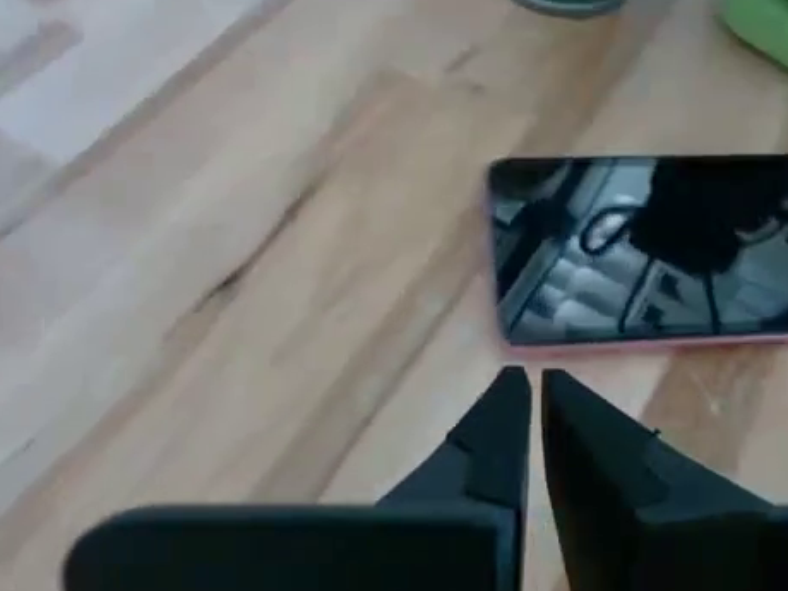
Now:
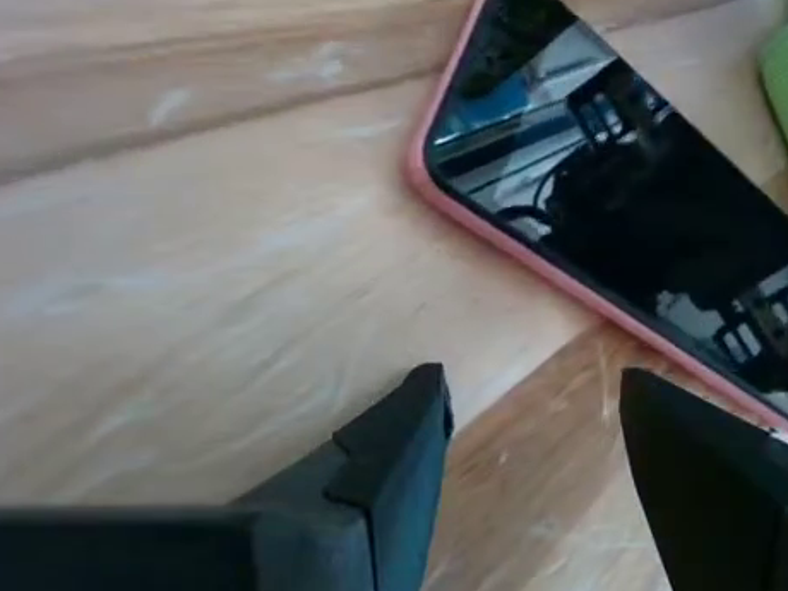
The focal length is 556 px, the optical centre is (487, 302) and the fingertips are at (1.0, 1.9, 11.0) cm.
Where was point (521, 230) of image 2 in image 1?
[586, 335]
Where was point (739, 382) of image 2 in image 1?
out of view
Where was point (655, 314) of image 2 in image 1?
[718, 322]
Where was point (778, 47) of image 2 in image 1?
out of view
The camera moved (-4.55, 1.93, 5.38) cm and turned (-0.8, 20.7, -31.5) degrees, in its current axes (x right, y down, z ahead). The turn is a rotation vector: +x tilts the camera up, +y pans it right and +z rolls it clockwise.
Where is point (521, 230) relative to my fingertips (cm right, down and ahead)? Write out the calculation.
Same point in image 1: (586, 335)
Lens distortion: small
Corrected for the turn = (586, 335) rotated by (0.8, -20.7, 31.5) degrees = (363, 320)
Shift in x = 363 - 521 = -158 px
Pixels from centre = 363 - 487 = -124 px
Depth = (focal length × move right - pixels from centre × move ahead) / shift = (556 × (-4.55) - (-124) × 5.38) / (-158) = (-2529.8 - (-667.12)) / (-158) = -1862.68 / (-158) = 11.8 cm
Right of the camera = (x - centre x) × depth / focal length = (521 - 487) × 11.8 / 556 = 0.7 cm
Down from the camera = (y - centre y) × depth / focal length = (230 - 302) × 11.8 / 556 = -1.5 cm
Offset = (right, down, depth) - fingertips = (0.7, -1.5, 11.8) - (1.0, 1.9, 11.0) = (-0.3, -3.4, 0.8) cm
Would the fingertips close on that exact spot? no
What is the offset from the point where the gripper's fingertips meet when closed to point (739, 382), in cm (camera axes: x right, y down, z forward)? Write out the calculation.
Same point in image 1: out of view, so can't triangulate
Depth ≈ 15.1 cm
Right of the camera = (x - centre x) × depth / focal length = (739 - 487) × 15.1 / 556 = 6.8 cm
Down from the camera = (y - centre y) × depth / focal length = (382 - 302) × 15.1 / 556 = 2.2 cm
Offset = (right, down, depth) - fingertips = (6.8, 2.2, 15.1) - (1.0, 1.9, 11.0) = (5.8, 0.3, 4.1) cm
Would the fingertips close on that exact spot? no
